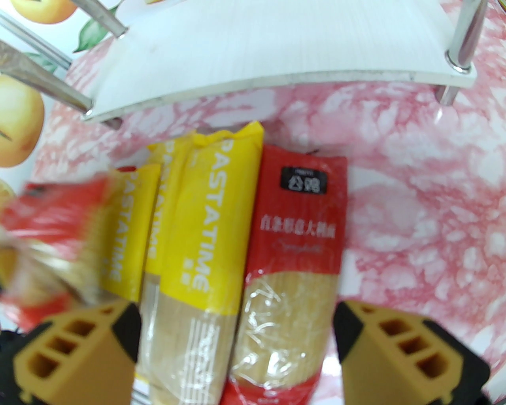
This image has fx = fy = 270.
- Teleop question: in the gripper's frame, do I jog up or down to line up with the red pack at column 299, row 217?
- Go down.
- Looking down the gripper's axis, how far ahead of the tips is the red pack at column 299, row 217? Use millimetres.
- 115 millimetres along the approach axis.
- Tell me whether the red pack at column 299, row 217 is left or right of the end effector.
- My answer: right.
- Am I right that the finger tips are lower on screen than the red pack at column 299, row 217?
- Yes.
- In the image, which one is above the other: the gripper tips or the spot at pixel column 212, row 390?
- In the image, the gripper tips are above the spot at pixel column 212, row 390.
